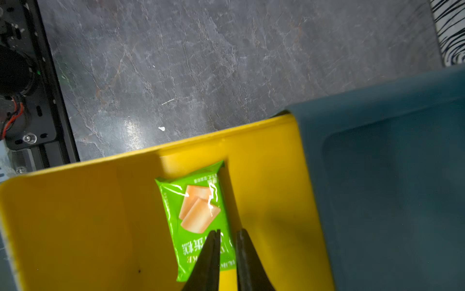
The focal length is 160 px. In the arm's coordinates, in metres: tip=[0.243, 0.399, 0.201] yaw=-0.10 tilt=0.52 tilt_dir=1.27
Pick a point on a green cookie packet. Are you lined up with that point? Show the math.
Green cookie packet: at (191, 194)
Spot straight below the gripper: (229, 237)
Error right in the picture: about -0.025 m
Error up in the picture: about 0.019 m
Picture right, in the arm's axes = (cos(yaw), sin(yaw)) = (cos(-0.10), sin(-0.10)) = (0.995, -0.100)
Picture up, in the arm's axes = (-sin(yaw), cos(yaw)) = (0.100, 0.995)
Move = error right * picture right + error up * picture up = -0.025 * (0.995, -0.100) + 0.019 * (0.100, 0.995) = (-0.023, 0.021) m
Target = tip + move = (0.243, 0.399) + (-0.023, 0.021) = (0.220, 0.420) m
Distance to move = sqrt((-0.023)^2 + 0.021^2) = 0.031 m
Lined up (within 0.02 m)? 0.031 >= 0.02, so no
